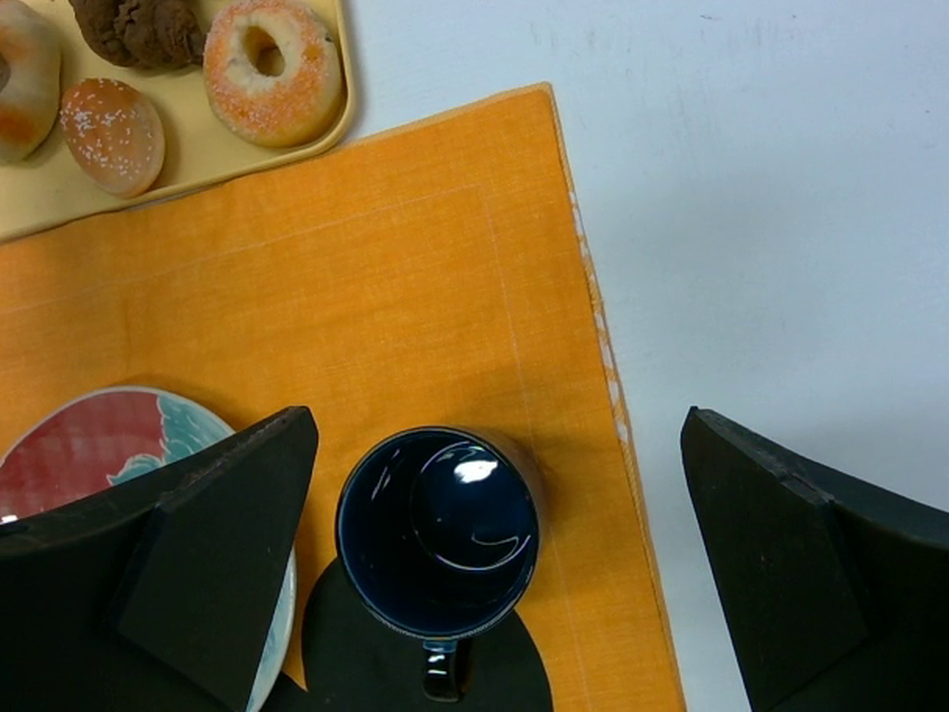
How far forward of the tool tip is the plate @ (113, 434), along the tool axis?
Roughly 110 mm ahead of the tips.
How far forward of the tool tip is the bread @ (28, 41), along the tool axis?
Roughly 312 mm ahead of the tips.
How far forward of the tool tip is the dark blue mug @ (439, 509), along the tool axis?
Roughly 65 mm ahead of the tips.
How far forward of the tool tip is the orange cloth placemat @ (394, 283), along the tool axis?
Roughly 175 mm ahead of the tips.
I need to center on the plate @ (113, 434). Shift left or right?
Left, no doubt.
Which way to the bread @ (28, 41) from the tool tip, left or right?
Confirmed: left.
Compute the lateral displacement of the dark blue mug from the center of the fingertips.
I'd say 30 mm left.
Relative to where the hand is now, is the orange cloth placemat left or right?
Easy: left.
